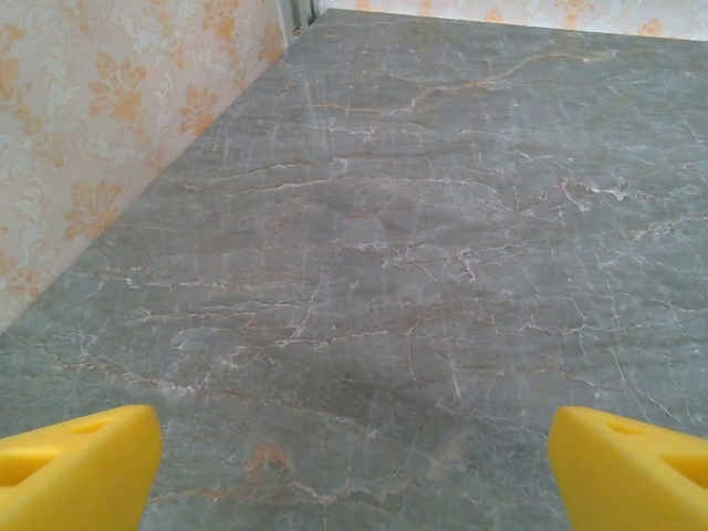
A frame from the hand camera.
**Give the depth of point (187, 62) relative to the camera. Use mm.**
roughly 388 mm

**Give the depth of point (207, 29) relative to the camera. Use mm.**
roughly 400 mm

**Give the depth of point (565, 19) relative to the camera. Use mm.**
roughly 411 mm

